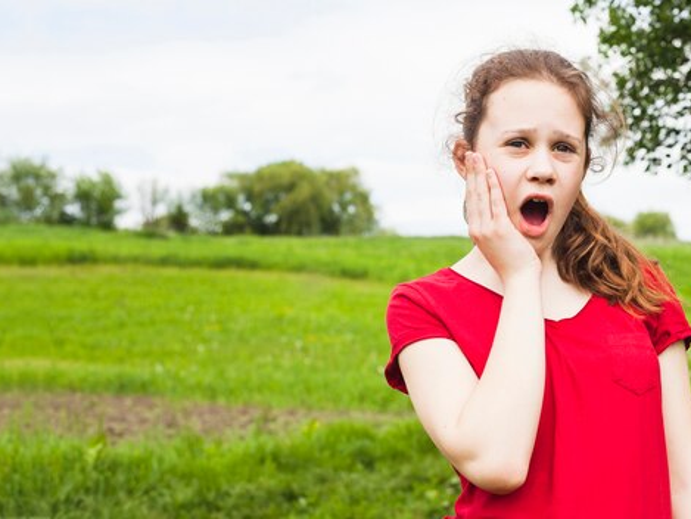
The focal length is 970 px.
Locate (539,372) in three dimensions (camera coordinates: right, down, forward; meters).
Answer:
(0.33, 0.19, 1.63)

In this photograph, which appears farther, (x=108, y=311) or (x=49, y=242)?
(x=49, y=242)

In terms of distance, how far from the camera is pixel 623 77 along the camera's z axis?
6694 millimetres

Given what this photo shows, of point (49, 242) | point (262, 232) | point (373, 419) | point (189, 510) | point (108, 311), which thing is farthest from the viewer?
point (262, 232)

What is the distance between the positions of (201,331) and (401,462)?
26.2 ft

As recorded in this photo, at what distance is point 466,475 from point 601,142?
0.81 metres

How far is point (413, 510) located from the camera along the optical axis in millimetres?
6652

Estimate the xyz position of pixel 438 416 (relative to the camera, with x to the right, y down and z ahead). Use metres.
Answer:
(0.16, 0.27, 1.69)

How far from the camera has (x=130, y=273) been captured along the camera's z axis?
69.3ft

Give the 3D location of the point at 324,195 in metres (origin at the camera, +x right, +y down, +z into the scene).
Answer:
(-0.71, -2.22, 33.79)

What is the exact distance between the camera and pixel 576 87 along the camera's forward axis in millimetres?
1868

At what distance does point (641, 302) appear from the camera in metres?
1.87

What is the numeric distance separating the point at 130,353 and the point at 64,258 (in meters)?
8.51

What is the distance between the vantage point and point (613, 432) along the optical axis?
1.71m

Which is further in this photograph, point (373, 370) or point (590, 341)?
point (373, 370)

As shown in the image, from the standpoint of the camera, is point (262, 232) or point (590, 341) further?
point (262, 232)

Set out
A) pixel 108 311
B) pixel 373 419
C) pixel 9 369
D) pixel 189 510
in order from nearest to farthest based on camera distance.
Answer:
pixel 189 510 < pixel 373 419 < pixel 9 369 < pixel 108 311

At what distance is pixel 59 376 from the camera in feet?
37.4

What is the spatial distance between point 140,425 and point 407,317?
793 cm

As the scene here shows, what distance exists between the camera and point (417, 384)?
5.72 feet

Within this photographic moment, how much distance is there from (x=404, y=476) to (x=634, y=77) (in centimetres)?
336

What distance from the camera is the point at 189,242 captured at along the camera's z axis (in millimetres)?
25898

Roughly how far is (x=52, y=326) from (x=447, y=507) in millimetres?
9805
